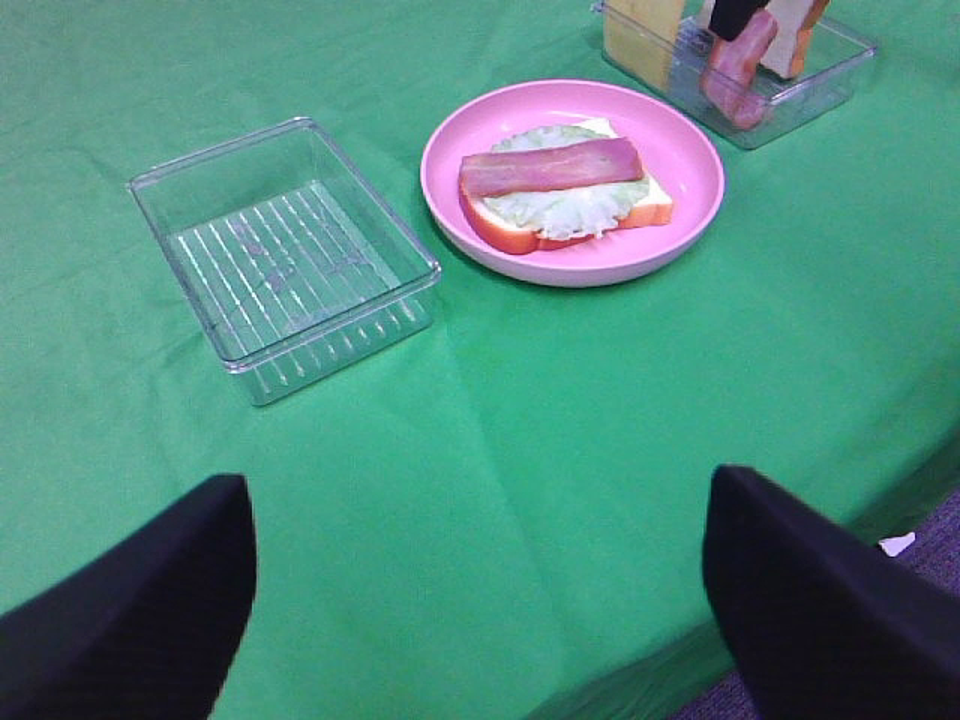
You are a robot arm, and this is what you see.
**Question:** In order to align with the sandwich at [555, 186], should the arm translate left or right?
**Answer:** right

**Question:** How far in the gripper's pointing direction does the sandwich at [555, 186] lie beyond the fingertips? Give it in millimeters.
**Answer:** 406 mm

